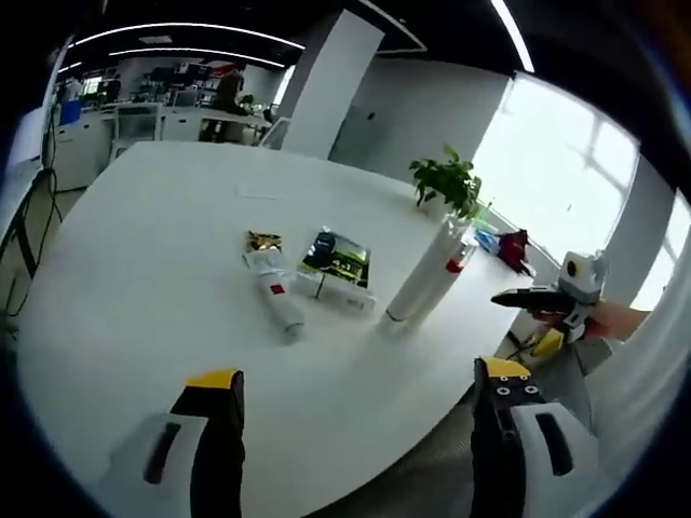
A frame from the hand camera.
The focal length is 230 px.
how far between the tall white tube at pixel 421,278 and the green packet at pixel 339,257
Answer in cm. Approximately 19.8cm.
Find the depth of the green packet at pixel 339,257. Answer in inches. Somewhere near 16.9in.
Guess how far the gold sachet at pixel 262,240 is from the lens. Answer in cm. The gold sachet at pixel 262,240 sits about 38.6cm away.
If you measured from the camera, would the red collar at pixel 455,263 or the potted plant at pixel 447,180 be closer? That would be the red collar.
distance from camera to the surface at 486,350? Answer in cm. About 36.5cm from the camera.
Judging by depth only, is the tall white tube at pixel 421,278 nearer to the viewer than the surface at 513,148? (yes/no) yes
